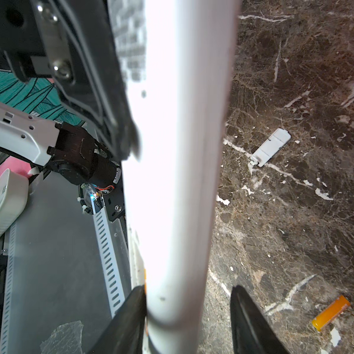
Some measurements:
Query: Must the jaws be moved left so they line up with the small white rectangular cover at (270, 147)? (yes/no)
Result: No.
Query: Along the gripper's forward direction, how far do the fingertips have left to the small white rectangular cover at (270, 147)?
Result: 22.9cm.
